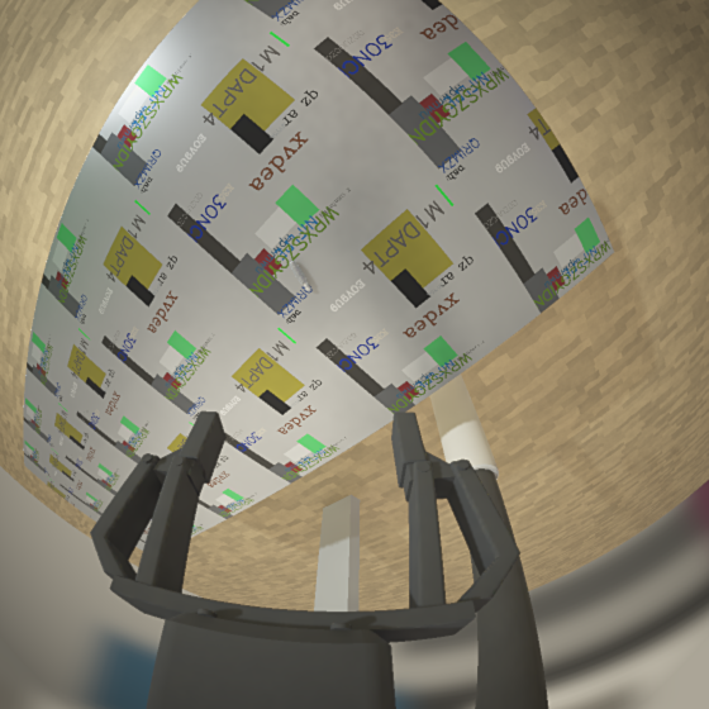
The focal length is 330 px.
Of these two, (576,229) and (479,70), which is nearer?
(479,70)

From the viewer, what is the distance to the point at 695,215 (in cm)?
80.7

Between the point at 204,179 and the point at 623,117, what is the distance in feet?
4.46

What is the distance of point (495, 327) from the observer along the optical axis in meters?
0.40

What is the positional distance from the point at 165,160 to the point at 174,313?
200mm

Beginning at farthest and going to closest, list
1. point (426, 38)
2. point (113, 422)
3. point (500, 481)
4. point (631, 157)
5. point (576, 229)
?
point (500, 481) → point (631, 157) → point (113, 422) → point (576, 229) → point (426, 38)

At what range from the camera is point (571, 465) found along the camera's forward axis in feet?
5.25

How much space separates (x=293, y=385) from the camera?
45.2cm

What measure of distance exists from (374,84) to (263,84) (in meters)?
0.11

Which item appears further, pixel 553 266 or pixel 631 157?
pixel 631 157

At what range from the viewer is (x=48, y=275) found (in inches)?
14.00

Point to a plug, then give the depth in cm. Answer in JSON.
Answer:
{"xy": [299, 274], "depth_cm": 35.9}

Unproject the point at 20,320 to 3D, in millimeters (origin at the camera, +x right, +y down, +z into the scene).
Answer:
(-1833, -184, 1142)

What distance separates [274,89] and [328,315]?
10.68 inches

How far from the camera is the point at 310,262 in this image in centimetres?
36.1

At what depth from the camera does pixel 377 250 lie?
35.2cm

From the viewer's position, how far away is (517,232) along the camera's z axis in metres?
0.33

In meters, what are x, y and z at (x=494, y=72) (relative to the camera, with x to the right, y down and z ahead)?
(0.148, -0.298, 0.237)
